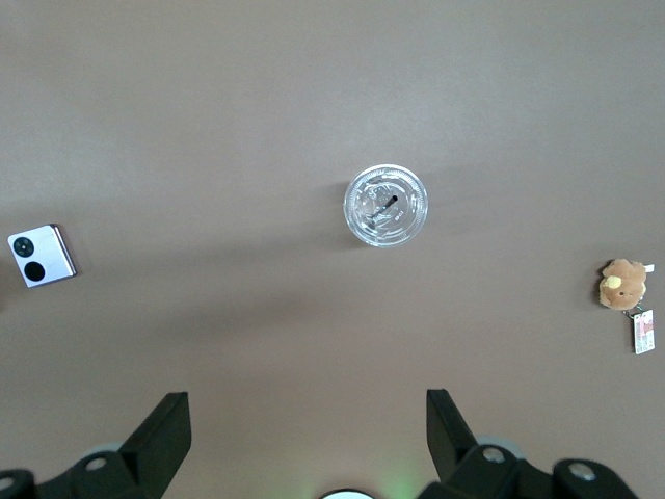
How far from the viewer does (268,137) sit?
23.28 inches

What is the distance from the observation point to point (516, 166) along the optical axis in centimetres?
59.5

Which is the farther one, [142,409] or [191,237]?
[142,409]

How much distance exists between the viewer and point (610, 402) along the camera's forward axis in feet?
2.180

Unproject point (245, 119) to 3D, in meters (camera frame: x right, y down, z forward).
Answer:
(-0.131, -0.193, 0.587)

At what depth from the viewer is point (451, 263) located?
24.55 inches

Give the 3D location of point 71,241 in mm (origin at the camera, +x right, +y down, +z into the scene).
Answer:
(-413, -15, 623)

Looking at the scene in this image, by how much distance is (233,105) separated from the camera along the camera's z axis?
22.97 inches

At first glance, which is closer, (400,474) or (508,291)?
(508,291)

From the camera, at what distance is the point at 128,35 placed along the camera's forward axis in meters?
0.567

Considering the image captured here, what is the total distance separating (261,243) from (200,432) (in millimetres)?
348

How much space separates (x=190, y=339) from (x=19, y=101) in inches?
17.10

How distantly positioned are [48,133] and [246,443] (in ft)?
1.911

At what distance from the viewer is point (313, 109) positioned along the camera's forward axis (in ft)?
1.915

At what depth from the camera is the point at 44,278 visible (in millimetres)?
617

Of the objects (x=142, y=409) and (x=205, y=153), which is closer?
(x=205, y=153)

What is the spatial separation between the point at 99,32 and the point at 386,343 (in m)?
0.627
